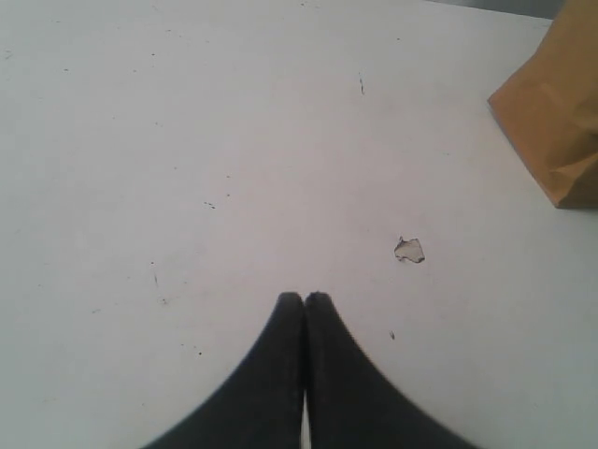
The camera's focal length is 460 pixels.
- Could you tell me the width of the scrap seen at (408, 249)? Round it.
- 0.02 m
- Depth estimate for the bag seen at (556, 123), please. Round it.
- 0.35 m
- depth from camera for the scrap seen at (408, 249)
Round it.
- 0.32 m
